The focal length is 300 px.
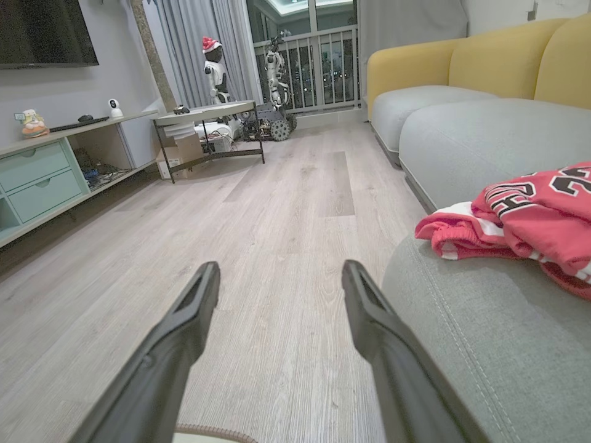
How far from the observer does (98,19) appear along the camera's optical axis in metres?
2.440

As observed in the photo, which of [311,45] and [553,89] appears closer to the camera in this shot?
[553,89]

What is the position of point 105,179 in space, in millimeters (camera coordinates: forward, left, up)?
(1917, 1230, 268)

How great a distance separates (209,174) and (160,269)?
133.3 cm

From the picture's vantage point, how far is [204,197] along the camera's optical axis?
6.183ft

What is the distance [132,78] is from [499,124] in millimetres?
2967

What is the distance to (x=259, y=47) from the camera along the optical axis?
3668 mm

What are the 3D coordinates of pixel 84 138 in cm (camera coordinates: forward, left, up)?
(206.0, 148.4, 58.5)

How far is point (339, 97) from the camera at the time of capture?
3811 mm

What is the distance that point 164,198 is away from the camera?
78.83 inches

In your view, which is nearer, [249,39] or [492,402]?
[492,402]

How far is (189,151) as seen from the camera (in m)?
2.377

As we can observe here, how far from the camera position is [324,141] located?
2852 millimetres

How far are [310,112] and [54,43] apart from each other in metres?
2.697

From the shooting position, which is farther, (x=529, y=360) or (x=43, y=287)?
(x=43, y=287)

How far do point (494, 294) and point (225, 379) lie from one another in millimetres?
587

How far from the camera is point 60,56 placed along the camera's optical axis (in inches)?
77.22

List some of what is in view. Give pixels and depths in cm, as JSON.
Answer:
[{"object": "red jersey", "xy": [562, 216], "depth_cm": 29.0}, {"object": "balcony railing", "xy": [328, 74], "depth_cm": 372.6}, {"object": "low cabinet", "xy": [33, 179], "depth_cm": 137.4}, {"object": "metal-legged side table", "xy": [205, 114], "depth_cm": 218.2}]
